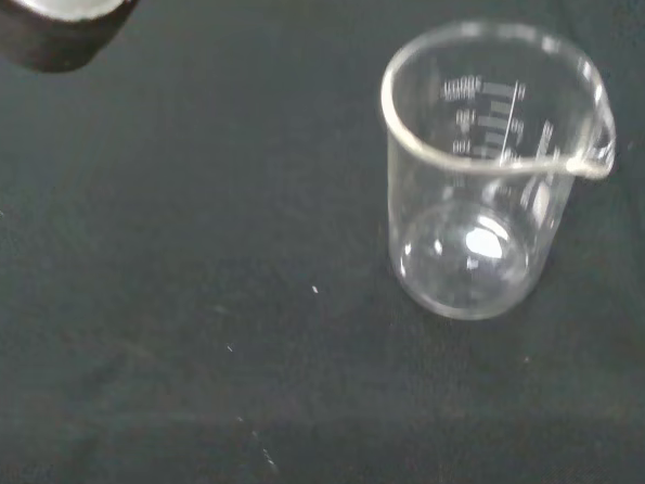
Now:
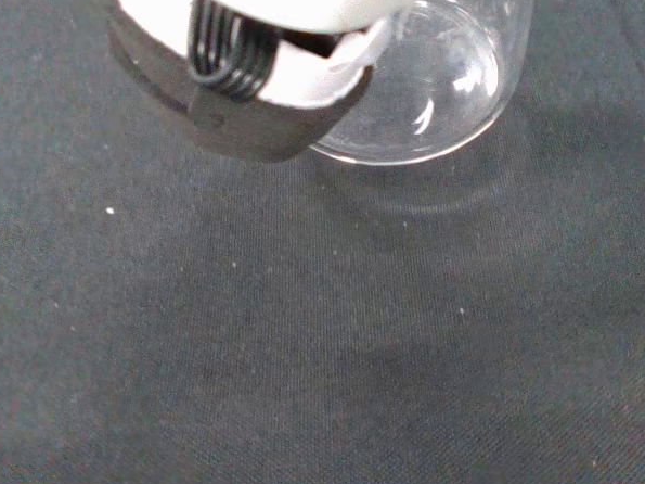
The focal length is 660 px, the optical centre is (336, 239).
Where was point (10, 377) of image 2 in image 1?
[273, 384]
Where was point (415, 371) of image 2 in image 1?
[498, 392]
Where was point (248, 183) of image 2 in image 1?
[394, 275]
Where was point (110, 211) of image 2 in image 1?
[315, 289]
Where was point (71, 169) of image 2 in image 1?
[287, 261]
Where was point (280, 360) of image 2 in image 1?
[421, 383]
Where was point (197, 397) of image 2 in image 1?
[378, 401]
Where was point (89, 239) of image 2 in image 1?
[304, 305]
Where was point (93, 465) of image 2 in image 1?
[326, 434]
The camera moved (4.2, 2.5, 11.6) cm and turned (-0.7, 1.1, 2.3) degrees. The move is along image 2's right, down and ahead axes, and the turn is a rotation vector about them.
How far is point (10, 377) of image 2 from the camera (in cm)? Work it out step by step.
In image 1: (273, 384)
Lens distortion: small
Without the rotation = (273, 384) rotated by (0.7, -1.1, -2.3) degrees = (266, 379)
Parallax in x = 266 - 10 = 256 px
Pixels from centre = 266 - 336 = -70 px
Depth = (focal length * move right - pixels from centre * move ahead) / parallax = (660 * 4.2 - (-70) * 11.6) / 256 = (2772 - (-812)) / 256 = 3584 / 256 = 14.0 cm
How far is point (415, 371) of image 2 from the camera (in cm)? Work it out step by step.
In image 1: (498, 392)
Lens distortion: small
Without the rotation = (498, 392) rotated by (0.7, -1.1, -2.3) degrees = (490, 377)
Parallax in x = 490 - 415 = 75 px
Pixels from centre = 490 - 336 = 154 px
Depth = (focal length * move right - pixels from centre * move ahead) / parallax = (660 * 4.2 - 154 * 11.6) / 75 = (2772 - 1786.4) / 75 = 985.6 / 75 = 13.1 cm
